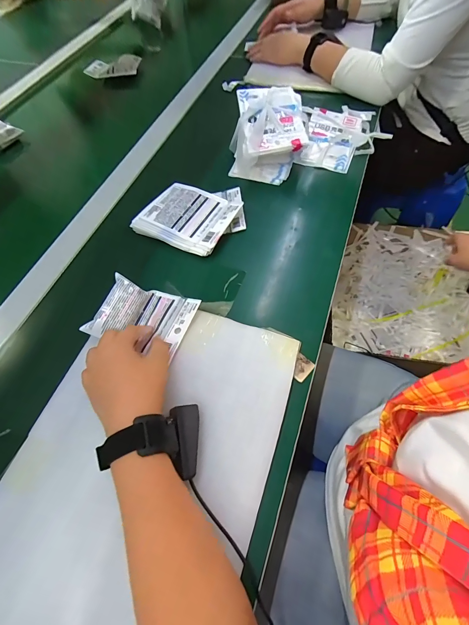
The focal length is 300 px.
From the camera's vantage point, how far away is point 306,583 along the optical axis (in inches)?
14.89

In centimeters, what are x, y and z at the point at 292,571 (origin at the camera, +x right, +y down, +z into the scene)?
(7.4, 33.2, 38.2)

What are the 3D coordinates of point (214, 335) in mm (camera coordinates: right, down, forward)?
(-26, 30, 385)

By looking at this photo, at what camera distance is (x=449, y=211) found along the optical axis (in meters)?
0.94

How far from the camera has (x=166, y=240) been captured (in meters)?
0.47

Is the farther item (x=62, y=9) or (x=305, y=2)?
(x=62, y=9)

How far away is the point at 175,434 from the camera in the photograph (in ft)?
0.98

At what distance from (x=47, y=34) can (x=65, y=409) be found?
1366 mm

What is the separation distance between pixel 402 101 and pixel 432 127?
10.9 centimetres

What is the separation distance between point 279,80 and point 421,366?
719 mm

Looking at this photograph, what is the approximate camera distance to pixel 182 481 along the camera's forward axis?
0.29 m

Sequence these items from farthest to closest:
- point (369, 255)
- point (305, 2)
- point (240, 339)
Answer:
point (369, 255) > point (305, 2) > point (240, 339)

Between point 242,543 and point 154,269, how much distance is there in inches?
13.95

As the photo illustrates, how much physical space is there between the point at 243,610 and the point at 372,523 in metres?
0.12

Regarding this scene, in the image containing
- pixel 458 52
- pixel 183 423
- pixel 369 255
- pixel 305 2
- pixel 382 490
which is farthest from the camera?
pixel 369 255

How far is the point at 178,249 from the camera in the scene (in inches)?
18.43

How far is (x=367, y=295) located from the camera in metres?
1.07

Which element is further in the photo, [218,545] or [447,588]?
[218,545]

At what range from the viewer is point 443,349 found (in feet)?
3.06

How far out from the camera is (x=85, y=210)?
51.5cm

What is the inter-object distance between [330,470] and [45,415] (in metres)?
0.41

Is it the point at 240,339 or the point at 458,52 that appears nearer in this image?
the point at 240,339

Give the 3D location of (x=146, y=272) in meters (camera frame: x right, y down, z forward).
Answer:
(-0.131, -0.059, 0.445)
